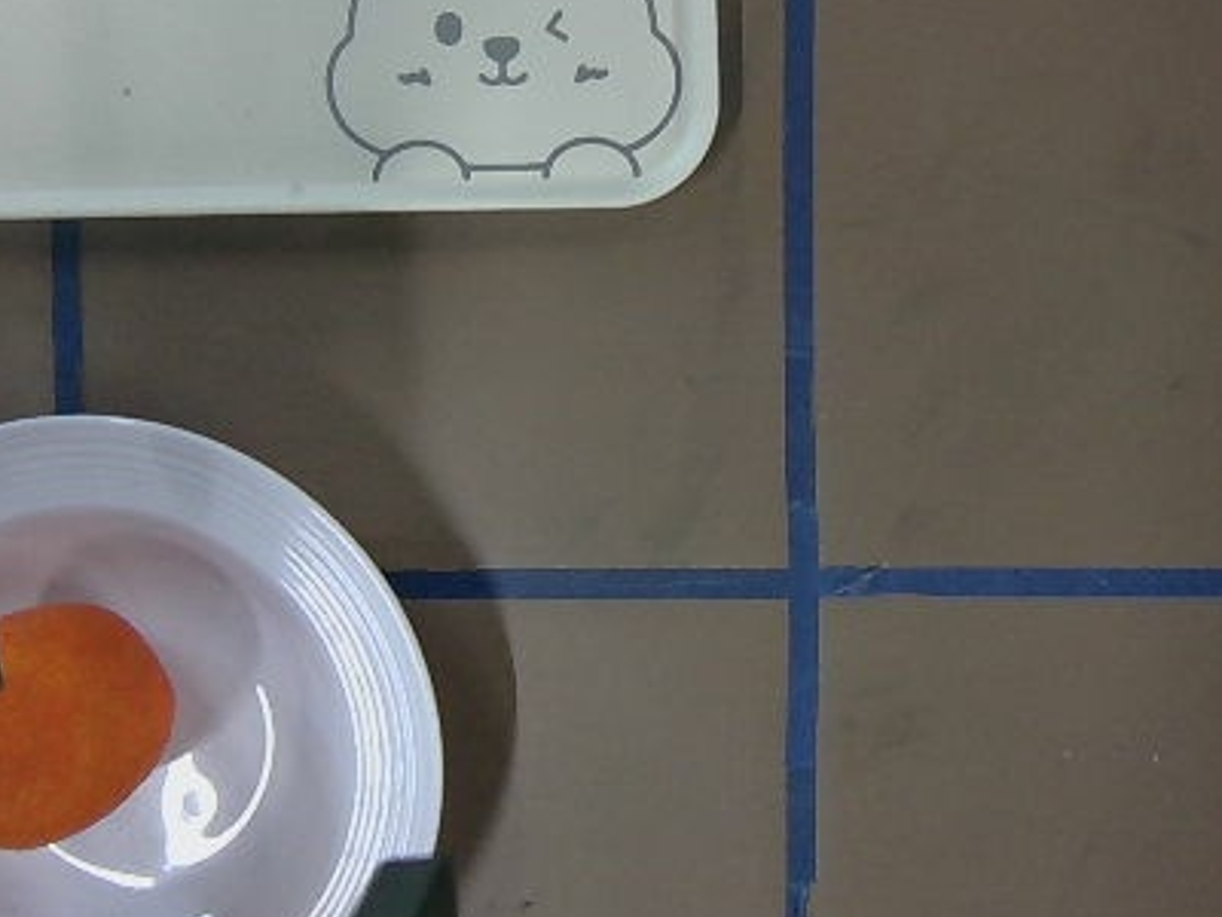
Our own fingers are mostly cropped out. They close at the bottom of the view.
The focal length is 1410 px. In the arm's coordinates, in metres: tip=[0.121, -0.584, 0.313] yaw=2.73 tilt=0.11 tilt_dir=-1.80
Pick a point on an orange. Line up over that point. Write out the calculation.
Orange: at (25, 765)
Spot straight below the gripper: (836, 559)
Offset right in the picture ≈ -0.237 m
Offset up in the picture ≈ -0.050 m
Picture right, in the arm's axes = (cos(yaw), sin(yaw)) = (cos(2.73), sin(2.73)) = (-0.916, 0.400)
Picture up, in the arm's axes = (-sin(yaw), cos(yaw)) = (-0.400, -0.916)
Move = offset right · picture right + offset up · picture up = -0.237 · (-0.916, 0.400) + (-0.050) · (-0.400, -0.916) = (0.237, -0.049) m
Goal = tip + move = (0.121, -0.584) + (0.237, -0.049) = (0.358, -0.633) m
Distance to move = √(0.237² + (-0.049)²) = 0.242 m
Lined up before moving (within 0.02 m)? 0.242 ≥ 0.02, so no
